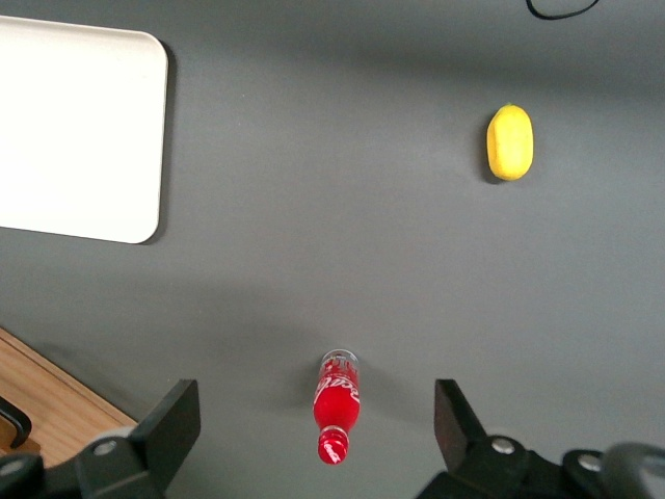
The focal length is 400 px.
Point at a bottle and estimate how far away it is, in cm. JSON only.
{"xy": [336, 397], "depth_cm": 42.4}
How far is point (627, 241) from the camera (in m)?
0.515
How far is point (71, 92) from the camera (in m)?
0.505
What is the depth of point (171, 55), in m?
0.498
